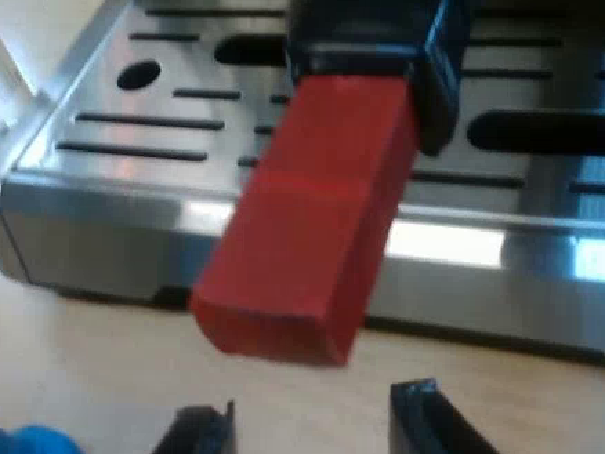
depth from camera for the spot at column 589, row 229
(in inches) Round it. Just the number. 9
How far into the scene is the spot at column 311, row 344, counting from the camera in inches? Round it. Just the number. 5
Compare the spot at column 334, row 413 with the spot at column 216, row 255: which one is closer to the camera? spot at column 216, row 255
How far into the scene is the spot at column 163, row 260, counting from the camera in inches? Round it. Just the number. 12
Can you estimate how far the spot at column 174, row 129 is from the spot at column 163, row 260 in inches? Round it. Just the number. 2
